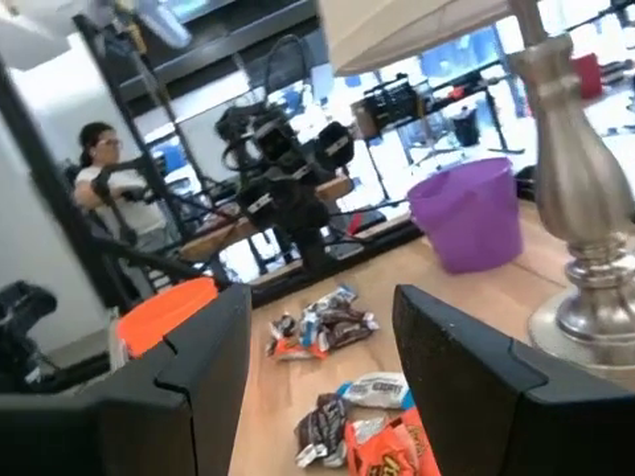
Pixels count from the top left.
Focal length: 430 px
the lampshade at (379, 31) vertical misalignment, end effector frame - 8 cm up
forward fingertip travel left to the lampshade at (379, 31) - 16 cm
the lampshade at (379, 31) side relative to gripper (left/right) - right
